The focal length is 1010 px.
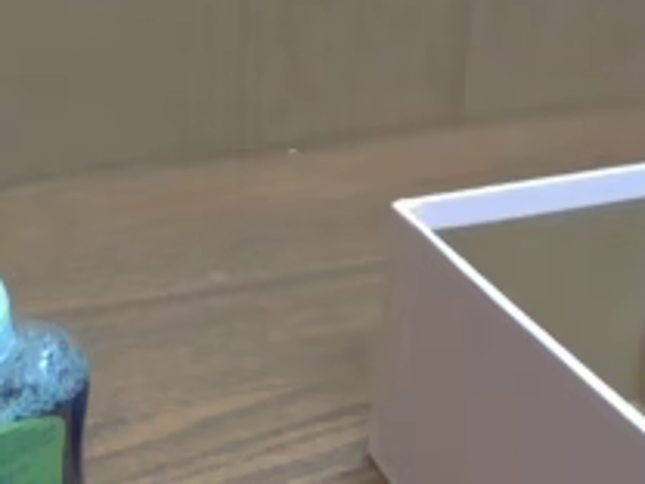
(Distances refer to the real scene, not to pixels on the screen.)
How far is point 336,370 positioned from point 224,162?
0.234 metres

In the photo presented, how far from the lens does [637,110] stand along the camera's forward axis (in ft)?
2.423

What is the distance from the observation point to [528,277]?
37.7cm

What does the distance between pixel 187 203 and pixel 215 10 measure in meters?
0.116

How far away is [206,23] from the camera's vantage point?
1.998 ft

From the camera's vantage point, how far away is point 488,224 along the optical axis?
36.0 centimetres

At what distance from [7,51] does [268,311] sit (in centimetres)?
22.8

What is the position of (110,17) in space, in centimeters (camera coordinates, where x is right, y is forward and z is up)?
(-12.3, 58.3, 13.1)

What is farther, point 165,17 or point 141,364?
point 165,17

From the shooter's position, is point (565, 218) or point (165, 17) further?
point (165, 17)

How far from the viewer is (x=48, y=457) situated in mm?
255

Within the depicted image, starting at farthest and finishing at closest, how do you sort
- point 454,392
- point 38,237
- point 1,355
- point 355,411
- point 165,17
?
point 165,17, point 38,237, point 355,411, point 454,392, point 1,355

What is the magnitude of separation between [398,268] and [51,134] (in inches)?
12.66

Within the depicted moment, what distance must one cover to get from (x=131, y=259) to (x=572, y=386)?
30.4 centimetres

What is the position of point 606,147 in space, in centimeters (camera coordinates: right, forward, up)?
(16.5, 67.5, 5.6)

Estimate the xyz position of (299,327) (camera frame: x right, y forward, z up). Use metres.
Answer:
(-0.012, 0.471, -0.039)

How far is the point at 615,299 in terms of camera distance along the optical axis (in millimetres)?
399

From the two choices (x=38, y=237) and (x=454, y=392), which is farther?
(x=38, y=237)

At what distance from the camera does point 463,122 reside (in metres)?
0.708

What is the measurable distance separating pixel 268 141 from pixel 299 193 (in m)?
0.070

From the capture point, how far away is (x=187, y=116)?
629mm

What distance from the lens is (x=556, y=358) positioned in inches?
10.63

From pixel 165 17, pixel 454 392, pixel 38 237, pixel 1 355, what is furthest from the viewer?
pixel 165 17
